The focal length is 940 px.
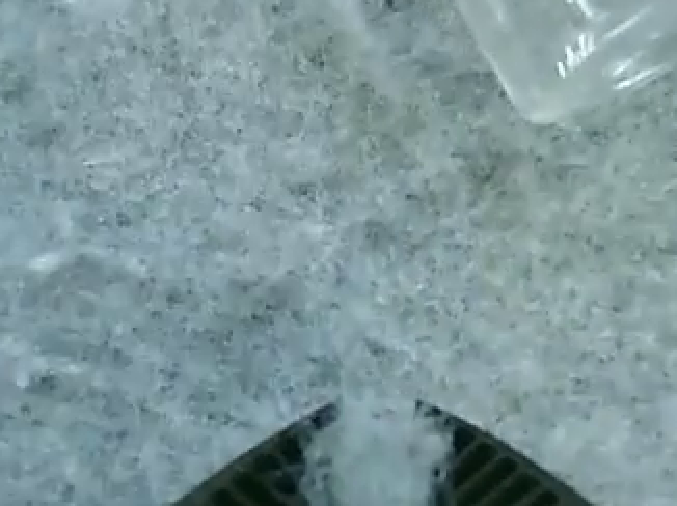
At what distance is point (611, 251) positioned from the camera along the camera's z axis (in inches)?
5.31

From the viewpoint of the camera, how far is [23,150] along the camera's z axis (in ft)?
0.493

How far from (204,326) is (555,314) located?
5.3 cm

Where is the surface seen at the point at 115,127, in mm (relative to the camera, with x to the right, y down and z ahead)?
(-34, -19, 148)

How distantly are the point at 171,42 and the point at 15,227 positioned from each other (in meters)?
0.037

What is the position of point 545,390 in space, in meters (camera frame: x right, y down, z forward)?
(0.030, 0.020, 0.134)

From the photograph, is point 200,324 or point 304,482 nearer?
point 304,482

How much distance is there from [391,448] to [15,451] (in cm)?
5.9

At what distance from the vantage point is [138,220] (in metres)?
0.146

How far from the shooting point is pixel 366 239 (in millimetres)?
141

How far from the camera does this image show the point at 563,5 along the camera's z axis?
0.457 feet

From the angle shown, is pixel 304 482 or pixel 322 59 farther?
pixel 322 59

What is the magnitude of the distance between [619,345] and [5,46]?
105 mm

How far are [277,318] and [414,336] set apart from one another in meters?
0.021

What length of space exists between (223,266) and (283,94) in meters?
0.028

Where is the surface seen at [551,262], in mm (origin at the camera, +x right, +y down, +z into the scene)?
(31, 1, 136)

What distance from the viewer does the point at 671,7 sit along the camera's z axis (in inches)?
5.39

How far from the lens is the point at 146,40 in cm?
14.9

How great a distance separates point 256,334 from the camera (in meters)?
0.142

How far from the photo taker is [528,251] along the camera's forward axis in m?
0.137
